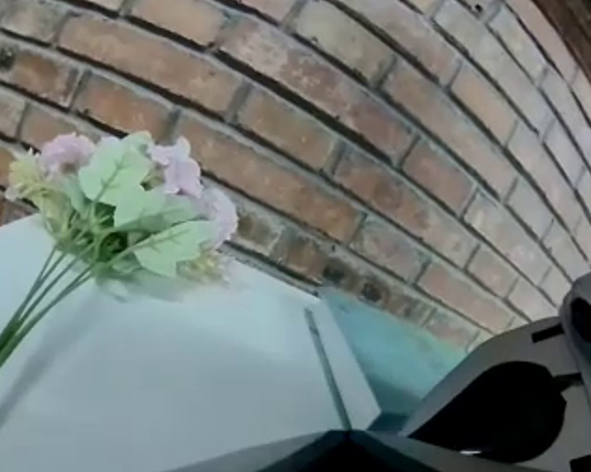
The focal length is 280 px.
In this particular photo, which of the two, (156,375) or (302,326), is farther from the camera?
(302,326)

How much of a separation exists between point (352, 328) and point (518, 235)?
0.34m

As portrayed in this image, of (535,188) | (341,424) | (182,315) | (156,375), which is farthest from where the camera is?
(535,188)

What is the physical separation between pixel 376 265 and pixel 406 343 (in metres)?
0.13

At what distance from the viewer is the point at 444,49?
29.6 centimetres

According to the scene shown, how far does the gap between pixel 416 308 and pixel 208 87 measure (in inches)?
15.18

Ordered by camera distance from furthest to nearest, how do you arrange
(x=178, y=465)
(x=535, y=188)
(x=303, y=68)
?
(x=535, y=188), (x=303, y=68), (x=178, y=465)

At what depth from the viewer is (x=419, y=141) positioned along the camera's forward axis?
322 millimetres

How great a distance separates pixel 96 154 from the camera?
6.98 inches

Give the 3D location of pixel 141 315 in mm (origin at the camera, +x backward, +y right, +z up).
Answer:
(-167, -99, -47)

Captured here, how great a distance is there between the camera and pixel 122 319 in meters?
0.16

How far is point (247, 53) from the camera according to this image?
287mm

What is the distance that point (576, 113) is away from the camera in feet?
1.05

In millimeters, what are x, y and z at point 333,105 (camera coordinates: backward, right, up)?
(-307, 39, 145)

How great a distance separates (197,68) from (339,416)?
349 millimetres

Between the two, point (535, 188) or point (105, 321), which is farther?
point (535, 188)

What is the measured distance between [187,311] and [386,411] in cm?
15.0

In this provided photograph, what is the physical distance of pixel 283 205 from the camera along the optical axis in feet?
1.08

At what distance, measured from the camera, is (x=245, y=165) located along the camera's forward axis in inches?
12.40

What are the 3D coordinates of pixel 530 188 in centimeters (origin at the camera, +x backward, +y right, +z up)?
(-34.6, 34.9, 8.9)

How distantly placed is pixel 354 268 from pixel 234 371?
0.750ft

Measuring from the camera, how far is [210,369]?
153 millimetres

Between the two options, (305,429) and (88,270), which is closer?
(305,429)
